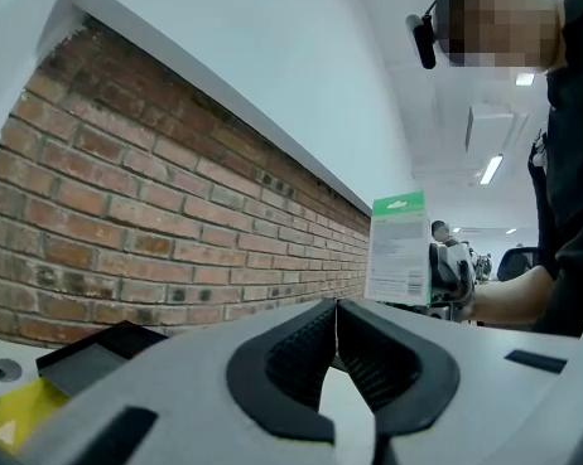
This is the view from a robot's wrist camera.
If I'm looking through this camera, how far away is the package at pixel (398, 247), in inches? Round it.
7
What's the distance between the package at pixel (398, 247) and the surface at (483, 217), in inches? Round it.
209
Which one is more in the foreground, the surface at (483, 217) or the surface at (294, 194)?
surface at (294, 194)
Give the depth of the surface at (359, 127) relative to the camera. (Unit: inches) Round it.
37
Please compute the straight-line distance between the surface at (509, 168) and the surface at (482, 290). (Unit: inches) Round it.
166
